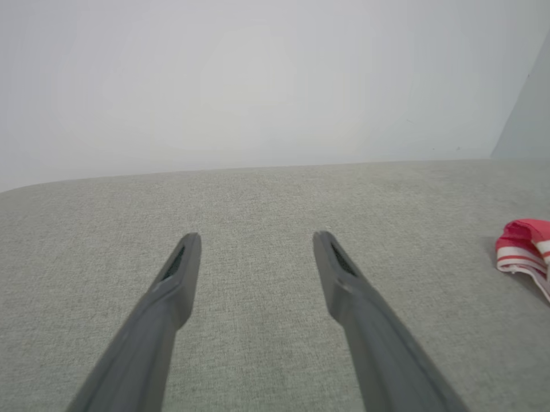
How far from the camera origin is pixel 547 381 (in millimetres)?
178

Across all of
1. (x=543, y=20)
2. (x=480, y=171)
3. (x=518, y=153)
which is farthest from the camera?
(x=518, y=153)

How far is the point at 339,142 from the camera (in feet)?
2.037

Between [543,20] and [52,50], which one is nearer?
[52,50]

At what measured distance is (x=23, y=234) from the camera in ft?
0.920

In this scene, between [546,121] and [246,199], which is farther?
[546,121]

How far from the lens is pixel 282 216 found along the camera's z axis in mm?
301

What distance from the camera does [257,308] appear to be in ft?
0.684

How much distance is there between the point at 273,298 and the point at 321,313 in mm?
36

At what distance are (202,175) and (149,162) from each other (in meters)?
0.221

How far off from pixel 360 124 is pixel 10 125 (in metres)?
0.663

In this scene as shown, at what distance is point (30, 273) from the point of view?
0.767 ft

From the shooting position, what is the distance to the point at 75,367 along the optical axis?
17.1cm

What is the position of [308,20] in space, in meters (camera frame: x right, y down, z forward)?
(0.057, -0.318, 0.477)

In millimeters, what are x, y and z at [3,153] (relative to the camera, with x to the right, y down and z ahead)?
(-499, -96, 480)

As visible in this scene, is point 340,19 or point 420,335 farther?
point 340,19

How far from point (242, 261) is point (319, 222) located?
93 mm

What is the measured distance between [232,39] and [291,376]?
0.491m

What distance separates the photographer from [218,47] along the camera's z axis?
46.9cm

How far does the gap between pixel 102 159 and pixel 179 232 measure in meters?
0.365

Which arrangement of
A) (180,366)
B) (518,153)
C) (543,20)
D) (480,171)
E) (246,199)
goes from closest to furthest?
(180,366)
(246,199)
(480,171)
(543,20)
(518,153)

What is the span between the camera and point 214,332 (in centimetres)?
19.2

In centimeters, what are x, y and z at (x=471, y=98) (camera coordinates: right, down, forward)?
(43.5, -24.0, 63.8)
